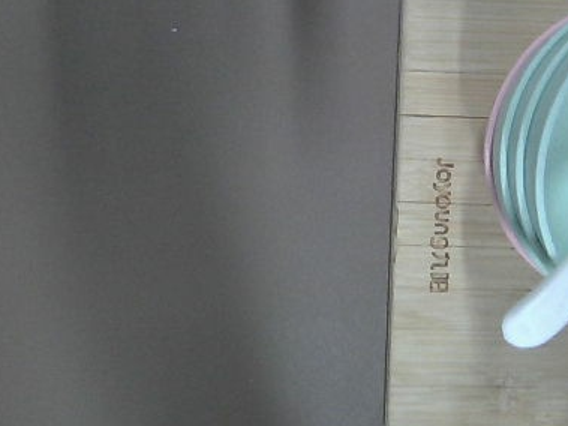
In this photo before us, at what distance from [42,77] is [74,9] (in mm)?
41

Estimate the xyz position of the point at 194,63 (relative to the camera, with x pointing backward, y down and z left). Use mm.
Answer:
(-382, -82, 49)

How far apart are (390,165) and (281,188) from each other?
62 mm

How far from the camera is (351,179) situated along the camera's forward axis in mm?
385

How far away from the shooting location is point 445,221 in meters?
0.368

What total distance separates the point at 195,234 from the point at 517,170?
0.629 ft

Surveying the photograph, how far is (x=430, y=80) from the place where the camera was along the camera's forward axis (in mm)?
359

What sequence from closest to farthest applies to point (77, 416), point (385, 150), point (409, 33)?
1. point (409, 33)
2. point (385, 150)
3. point (77, 416)

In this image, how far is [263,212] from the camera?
0.390m

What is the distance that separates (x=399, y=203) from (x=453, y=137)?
46 millimetres

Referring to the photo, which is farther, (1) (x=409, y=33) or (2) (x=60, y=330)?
(2) (x=60, y=330)

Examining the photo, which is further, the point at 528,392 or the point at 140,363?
the point at 140,363

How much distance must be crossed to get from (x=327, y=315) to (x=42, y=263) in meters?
0.160

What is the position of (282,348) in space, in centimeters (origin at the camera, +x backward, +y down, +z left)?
(-39.8, 7.6, 0.0)

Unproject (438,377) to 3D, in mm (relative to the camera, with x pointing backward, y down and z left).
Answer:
(-381, 90, -85)

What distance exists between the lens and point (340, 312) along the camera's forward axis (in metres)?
0.394

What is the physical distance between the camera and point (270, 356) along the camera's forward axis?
39.9 centimetres

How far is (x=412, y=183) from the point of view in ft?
1.204

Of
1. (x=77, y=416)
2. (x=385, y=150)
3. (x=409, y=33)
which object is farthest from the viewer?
(x=77, y=416)

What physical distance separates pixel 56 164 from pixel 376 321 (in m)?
0.198

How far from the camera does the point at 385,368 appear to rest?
391 millimetres

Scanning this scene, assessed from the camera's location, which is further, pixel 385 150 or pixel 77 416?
pixel 77 416

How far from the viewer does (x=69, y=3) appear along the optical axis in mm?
382
